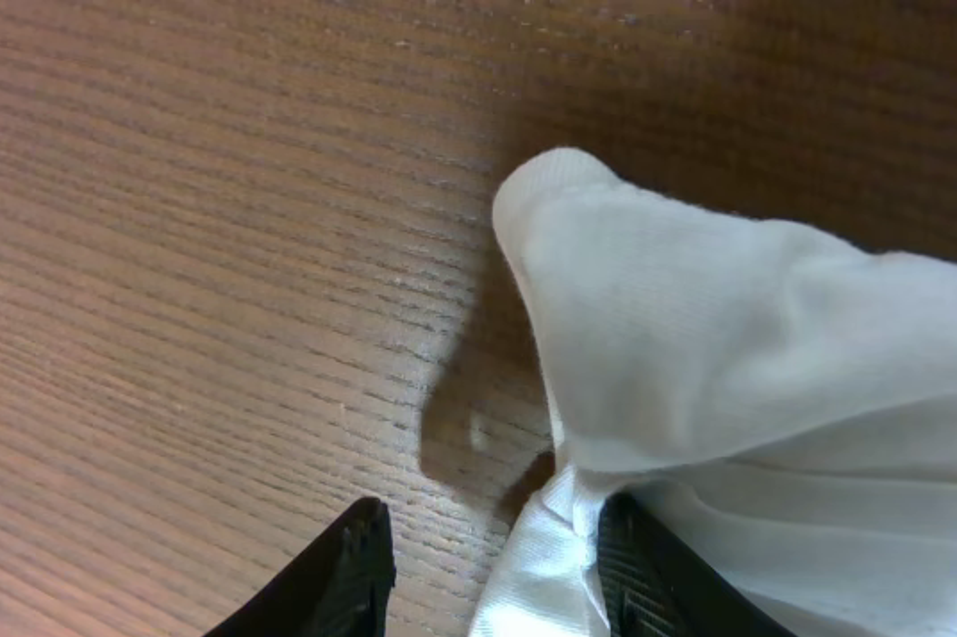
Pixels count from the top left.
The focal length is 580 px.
distance gripper fingertips→the white cloth at <804, 384>, in cm? -> 5.2 centimeters.
